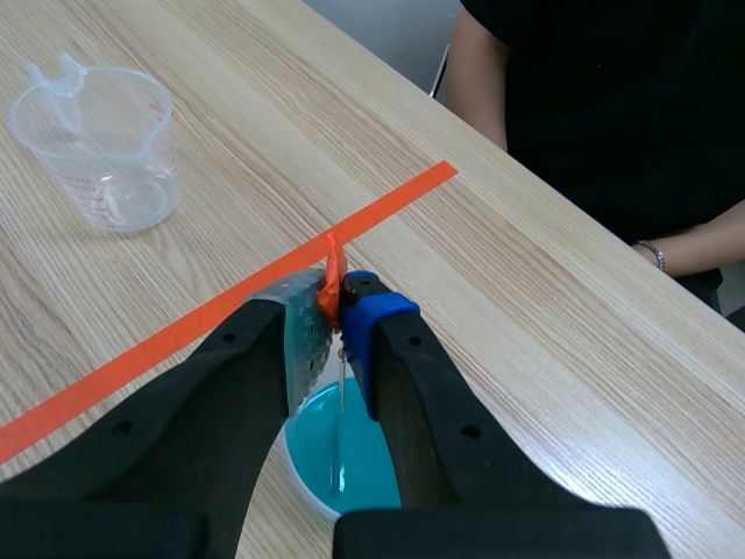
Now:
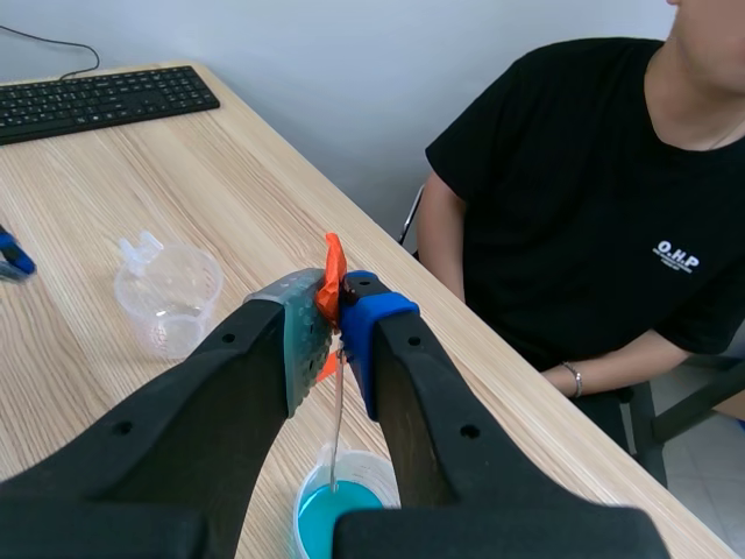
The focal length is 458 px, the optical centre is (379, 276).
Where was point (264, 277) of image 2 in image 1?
[250, 136]
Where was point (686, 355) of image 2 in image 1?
out of view
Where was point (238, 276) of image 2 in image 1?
[212, 133]
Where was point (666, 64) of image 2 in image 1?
out of view
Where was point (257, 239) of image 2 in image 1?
[238, 90]
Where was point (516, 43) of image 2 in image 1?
out of view
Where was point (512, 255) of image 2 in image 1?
[572, 106]
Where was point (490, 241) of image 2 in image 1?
[542, 92]
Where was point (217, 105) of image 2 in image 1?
out of view
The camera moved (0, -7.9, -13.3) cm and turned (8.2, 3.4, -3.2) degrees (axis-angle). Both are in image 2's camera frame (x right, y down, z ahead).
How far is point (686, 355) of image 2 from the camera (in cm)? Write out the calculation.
Same point in image 1: out of view, so can't triangulate
Estimated depth ≈ 72.2 cm
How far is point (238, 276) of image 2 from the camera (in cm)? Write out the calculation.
Same point in image 1: (212, 133)
Lens distortion: small
Without the rotation = (212, 133) rotated by (-8.2, -3.4, 3.2) degrees = (193, 190)
Parallax in y = 190 - 276 = -86 px
Pixels from centre = 190 - 276 = -86 px
Depth = (focal length * move down - pixels from centre * move ahead) / parallax = (458 * (-7.9) - (-86) * (-13.3)) / (-86) = (-3618.2 - 1143.8) / (-86) = -4762 / (-86) = 55.4 cm
